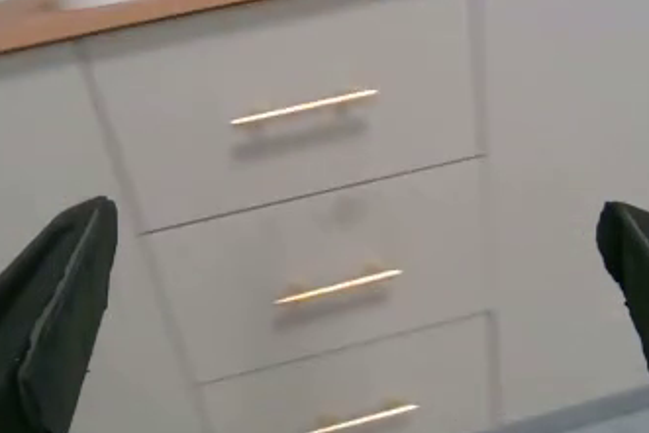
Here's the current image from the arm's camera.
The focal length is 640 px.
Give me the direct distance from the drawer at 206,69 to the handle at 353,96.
15 centimeters
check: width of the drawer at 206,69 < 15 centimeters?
no
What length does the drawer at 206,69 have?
38 centimeters
